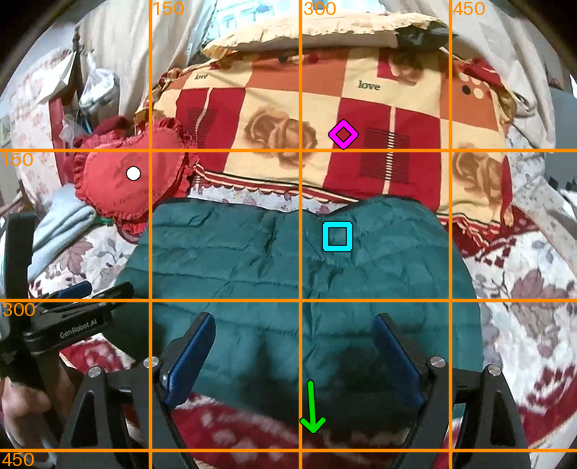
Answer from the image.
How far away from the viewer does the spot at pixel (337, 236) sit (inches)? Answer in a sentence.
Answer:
The range from the camera to the spot at pixel (337, 236) is 10.4 in.
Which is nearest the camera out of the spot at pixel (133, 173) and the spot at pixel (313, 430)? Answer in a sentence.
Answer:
Of the spot at pixel (133, 173) and the spot at pixel (313, 430), the camera is closer to the spot at pixel (313, 430).
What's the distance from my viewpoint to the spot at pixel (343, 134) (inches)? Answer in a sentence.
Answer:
Seen from the camera, the spot at pixel (343, 134) lies at a depth of 18.5 in.
